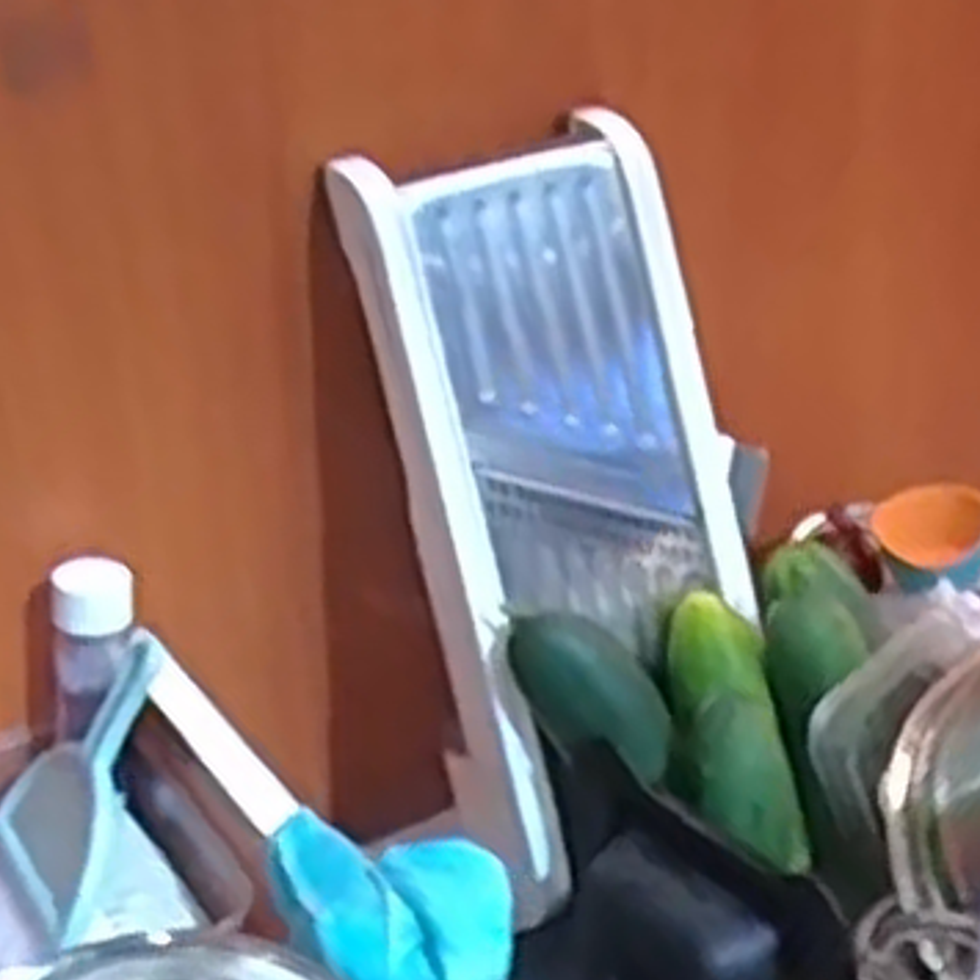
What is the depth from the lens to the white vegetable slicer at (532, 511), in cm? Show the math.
Edges: (371, 160), (522, 929)
Actual size parallel to the image plane ~ 35.2 cm
Apparent size = sqrt((522 - 371)**2 + (929 - 160)**2) = 784 px
Focal length ~ 1780 px
Depth = focal length * actual size / apparent size = 1780 * 35.2 / 784 = 79.9 cm
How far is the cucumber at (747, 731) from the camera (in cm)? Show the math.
Edges: (697, 588), (763, 865)
Actual size parallel to the image plane ~ 12.2 cm
Apparent size = sqrt((763 - 697)**2 + (865 - 588)**2) = 285 px
Depth = focal length * actual size / apparent size = 1780 * 12.2 / 285 = 76.2 cm
